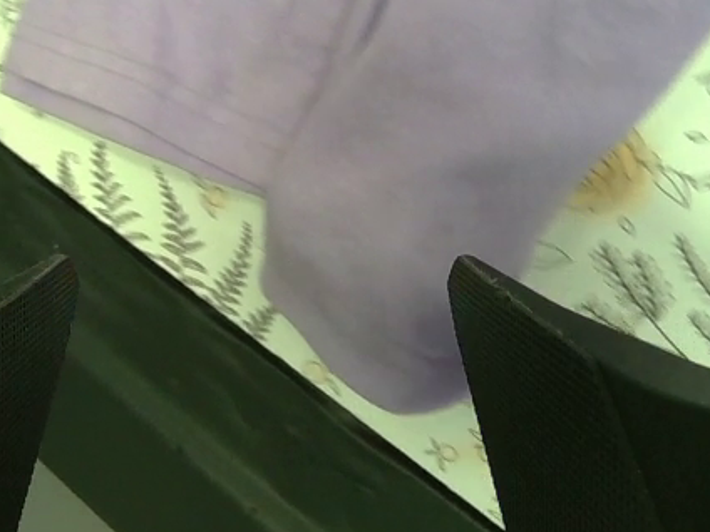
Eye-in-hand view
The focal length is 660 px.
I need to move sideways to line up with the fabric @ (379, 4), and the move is 3.7 centimetres right.
